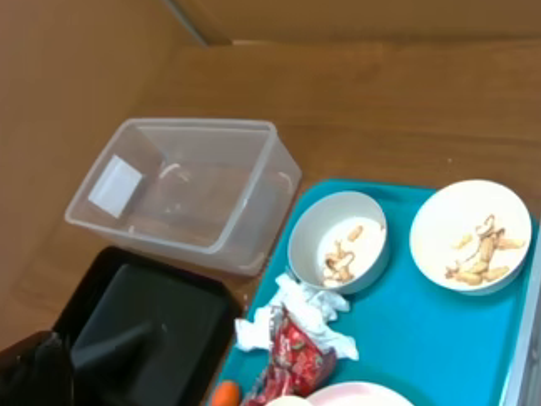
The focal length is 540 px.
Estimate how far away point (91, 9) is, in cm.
96.2
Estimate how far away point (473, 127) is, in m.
0.67
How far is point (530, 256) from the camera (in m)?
0.54
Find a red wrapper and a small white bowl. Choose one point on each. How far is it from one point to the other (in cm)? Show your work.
Red wrapper: at (301, 366), depth ≈ 53.0 cm
Small white bowl: at (465, 201), depth ≈ 57.7 cm
Difference in the image plane ≈ 23.4 cm
Depth difference = 57.7 - 53.0 = 4.7 cm
Total distance = √(difference in the image plane² + depth difference²) = √(23.4² + 4.7²) = 23.9 cm
